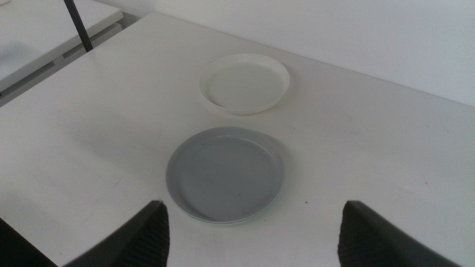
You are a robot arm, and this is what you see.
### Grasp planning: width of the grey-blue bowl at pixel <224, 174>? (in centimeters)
Maybe 18.5 centimeters.

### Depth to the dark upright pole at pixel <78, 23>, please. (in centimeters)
Its depth is about 75.8 centimeters.

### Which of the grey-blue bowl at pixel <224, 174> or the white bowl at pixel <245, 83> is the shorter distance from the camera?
The grey-blue bowl, by the look of it.

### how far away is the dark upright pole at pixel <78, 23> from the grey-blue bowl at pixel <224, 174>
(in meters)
I get 0.510 meters.

